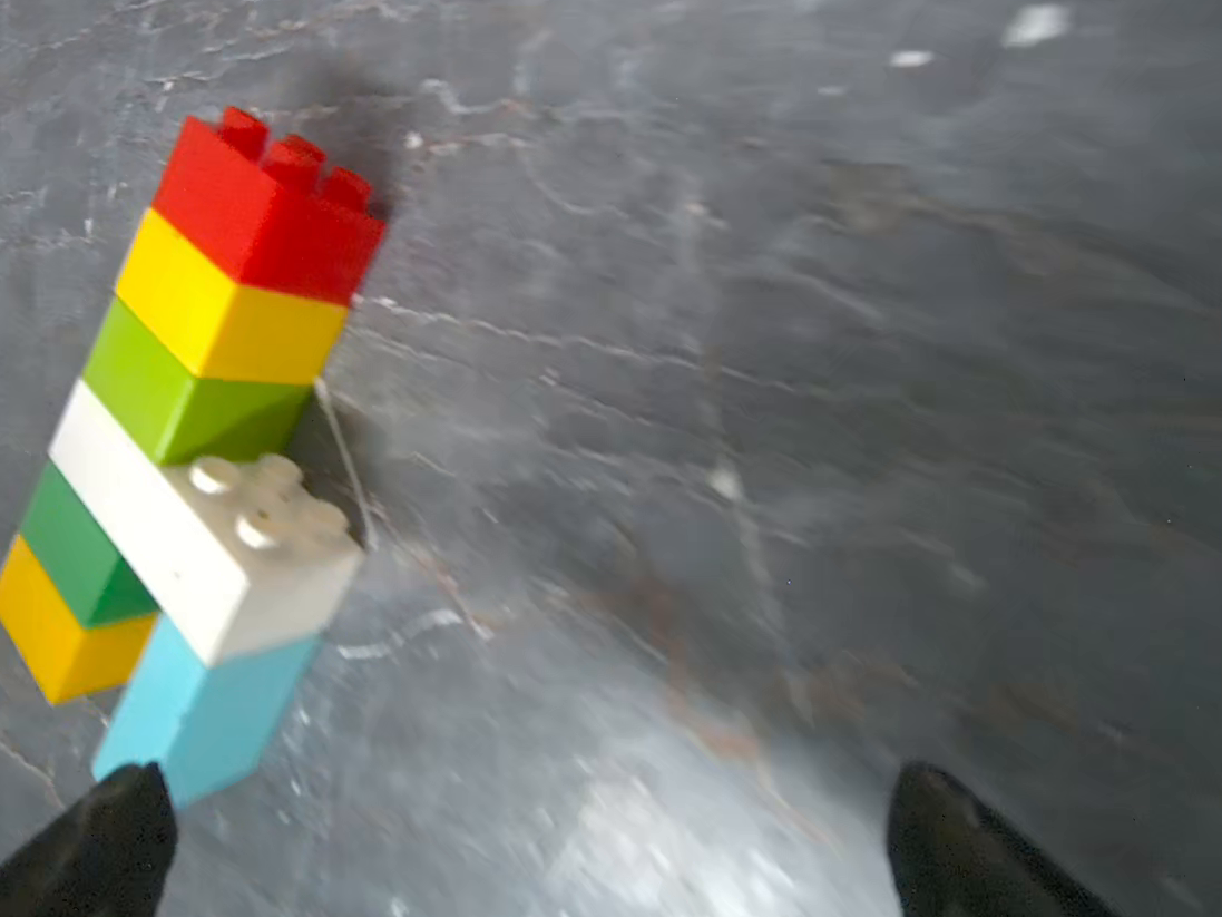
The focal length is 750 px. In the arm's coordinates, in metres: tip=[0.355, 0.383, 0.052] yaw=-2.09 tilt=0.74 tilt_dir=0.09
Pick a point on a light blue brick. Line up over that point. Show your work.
Light blue brick: pixel (196, 716)
Spot straight below the gripper: (648, 712)
Offset right in the picture: about -0.080 m
Offset up in the picture: about -0.004 m
Picture right, in the arm's axes = (cos(yaw), sin(yaw)) = (cos(-2.09), sin(-2.09)) = (-0.496, -0.868)
Picture up, in the arm's axes = (-sin(yaw), cos(yaw)) = (0.868, -0.496)
Move = offset right * picture right + offset up * picture up = -0.080 * (-0.496, -0.868) + (-0.004) * (0.868, -0.496) = (0.036, 0.071) m
New position = tip + move = (0.355, 0.383) + (0.036, 0.071) = (0.391, 0.454) m
Length of the move = sqrt(0.036^2 + 0.071^2) = 0.080 m
Already lined up (within 0.02 m)? 0.080 >= 0.02, so no
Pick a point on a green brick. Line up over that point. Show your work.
Green brick: pixel (182, 415)
Spot straight below the gripper: (648, 712)
Offset right in the picture: about -0.081 m
Offset up in the picture: about 0.048 m
Picture right, in the arm's axes = (cos(yaw), sin(yaw)) = (cos(-2.09), sin(-2.09)) = (-0.496, -0.868)
Picture up, in the arm's axes = (-sin(yaw), cos(yaw)) = (0.868, -0.496)
Move = offset right * picture right + offset up * picture up = -0.081 * (-0.496, -0.868) + 0.048 * (0.868, -0.496) = (0.082, 0.046) m
New position = tip + move = (0.355, 0.383) + (0.082, 0.046) = (0.437, 0.429) m
Length of the move = sqrt(0.082^2 + 0.046^2) = 0.094 m
Already lined up (within 0.02 m)? 0.094 >= 0.02, so no
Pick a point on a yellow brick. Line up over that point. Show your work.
Yellow brick: pixel (234, 331)
Spot straight below the gripper: (648, 712)
Offset right in the picture: about -0.070 m
Offset up in the picture: about 0.062 m
Picture right, in the arm's axes = (cos(yaw), sin(yaw)) = (cos(-2.09), sin(-2.09)) = (-0.496, -0.868)
Picture up, in the arm's axes = (-sin(yaw), cos(yaw)) = (0.868, -0.496)
Move = offset right * picture right + offset up * picture up = -0.070 * (-0.496, -0.868) + 0.062 * (0.868, -0.496) = (0.089, 0.030) m
New position = tip + move = (0.355, 0.383) + (0.089, 0.030) = (0.444, 0.413) m
Length of the move = sqrt(0.089^2 + 0.030^2) = 0.094 m
Already lined up (within 0.02 m)? 0.094 >= 0.02, so no
